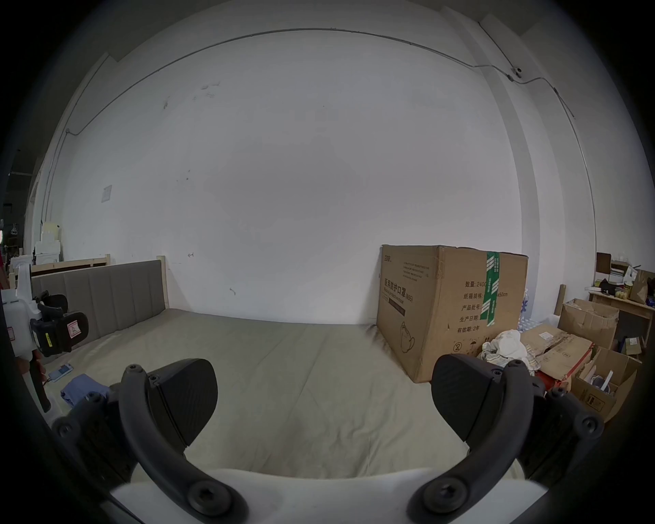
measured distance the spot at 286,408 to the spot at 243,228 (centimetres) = 100.0
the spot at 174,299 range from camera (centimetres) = 112.7
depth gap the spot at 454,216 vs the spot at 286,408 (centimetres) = 69.1
